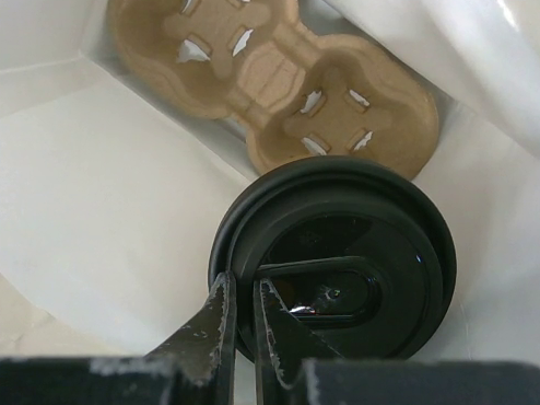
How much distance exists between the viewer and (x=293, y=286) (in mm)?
147

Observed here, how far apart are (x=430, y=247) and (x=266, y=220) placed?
0.055 meters

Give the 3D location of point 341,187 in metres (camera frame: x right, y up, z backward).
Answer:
(0.024, 0.005, -0.144)

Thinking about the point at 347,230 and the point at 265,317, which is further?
the point at 347,230

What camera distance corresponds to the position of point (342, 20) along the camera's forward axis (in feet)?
0.934

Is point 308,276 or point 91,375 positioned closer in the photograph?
point 91,375

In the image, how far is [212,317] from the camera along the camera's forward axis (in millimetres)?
98

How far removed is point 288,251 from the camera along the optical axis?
14.4 centimetres

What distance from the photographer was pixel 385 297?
5.74 inches

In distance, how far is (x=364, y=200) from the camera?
0.460ft

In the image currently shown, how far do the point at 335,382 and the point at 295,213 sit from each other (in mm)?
105

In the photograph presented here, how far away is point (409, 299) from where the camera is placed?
147 millimetres

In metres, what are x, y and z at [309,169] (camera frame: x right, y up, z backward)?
(0.013, 0.011, -0.145)

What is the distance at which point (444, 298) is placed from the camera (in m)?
0.154

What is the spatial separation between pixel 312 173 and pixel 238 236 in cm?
3.3

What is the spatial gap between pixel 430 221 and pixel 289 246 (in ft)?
0.164

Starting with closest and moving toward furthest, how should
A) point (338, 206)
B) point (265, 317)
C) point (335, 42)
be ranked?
point (265, 317) → point (338, 206) → point (335, 42)

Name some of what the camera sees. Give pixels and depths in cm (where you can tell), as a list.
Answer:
- carrier (268, 67)
- coffee (333, 286): 14.8 cm
